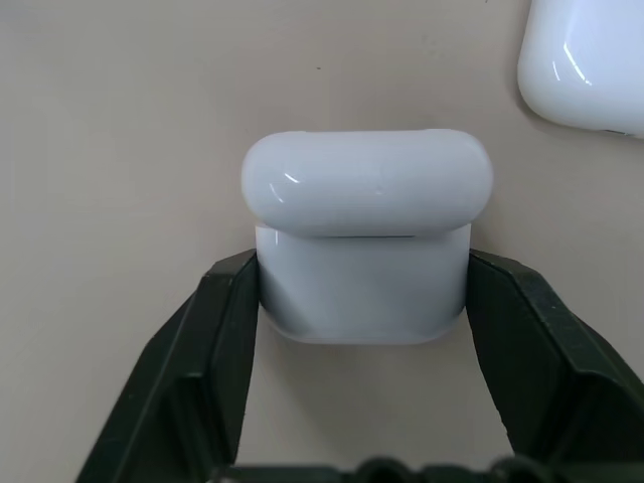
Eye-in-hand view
- Give your best guess for how wide the white case @ (x=363, y=243) is. (in inches) Tell me briefly.
- That'd be about 1.8 inches.
- Could you estimate how far the white case @ (x=363, y=243) is from the camera in inches? Tell me briefly.
- I'd estimate 3.3 inches.
